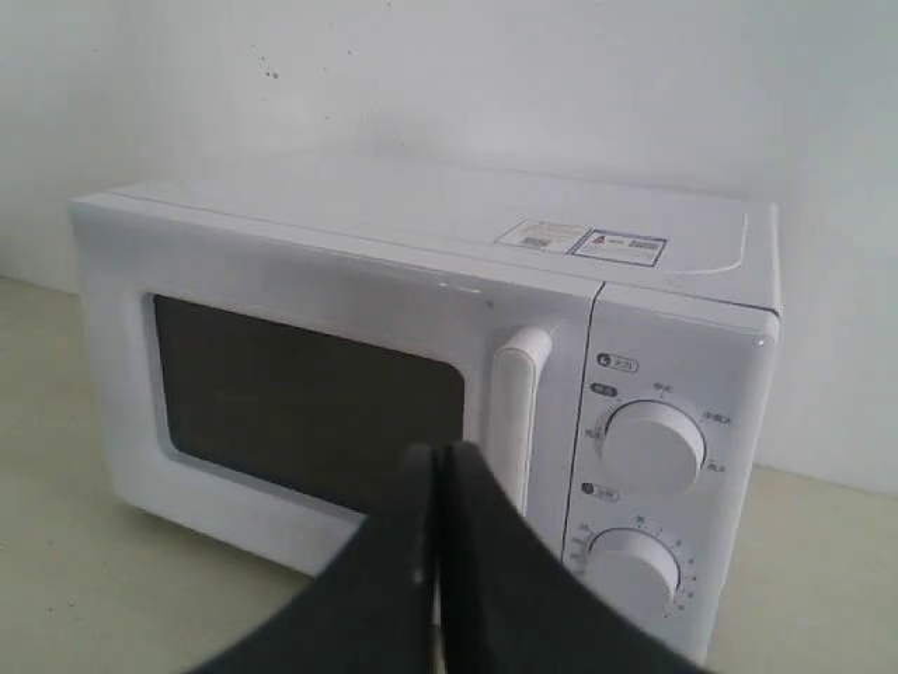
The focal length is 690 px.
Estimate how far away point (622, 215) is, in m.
0.48
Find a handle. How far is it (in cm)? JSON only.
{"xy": [521, 407], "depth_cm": 32.7}
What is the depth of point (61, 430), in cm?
66.8
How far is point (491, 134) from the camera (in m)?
0.64
